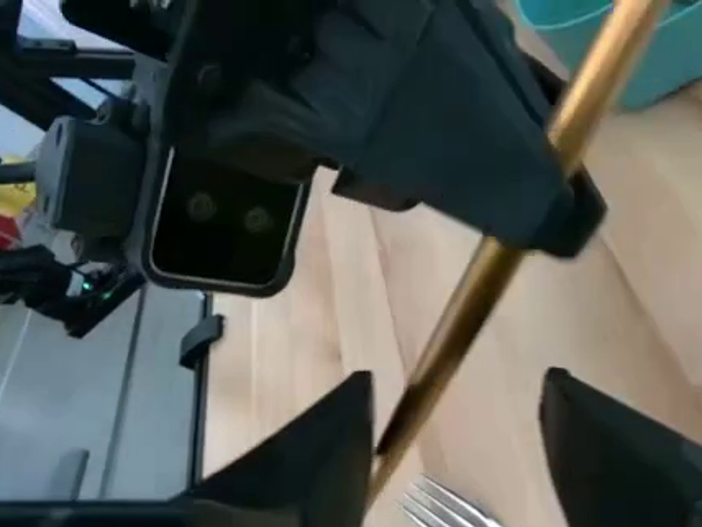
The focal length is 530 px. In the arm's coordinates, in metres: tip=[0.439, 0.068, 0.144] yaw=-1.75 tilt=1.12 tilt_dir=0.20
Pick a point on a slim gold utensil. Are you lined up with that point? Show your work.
Slim gold utensil: pixel (478, 293)
Spot straight below the gripper: (465, 390)
Error right in the image ≈ 0.018 m
Error up in the image ≈ 0.002 m
Image right, in the arm's axes = (cos(yaw), sin(yaw)) = (cos(-1.75), sin(-1.75)) = (-0.178, -0.984)
Image up, in the arm's axes = (-sin(yaw), cos(yaw)) = (0.984, -0.178)
Move = error right × image right + error up × image up = 0.018 × (-0.178, -0.984) + 0.002 × (0.984, -0.178) = (-0.001, -0.018) m
Goal = tip + move = (0.439, 0.068) + (-0.001, -0.018) = (0.438, 0.050) m
Distance to move = √((-0.001)² + (-0.018)²) = 0.018 m
Lined up (within 0.02 m)? 0.018 < 0.02, so yes
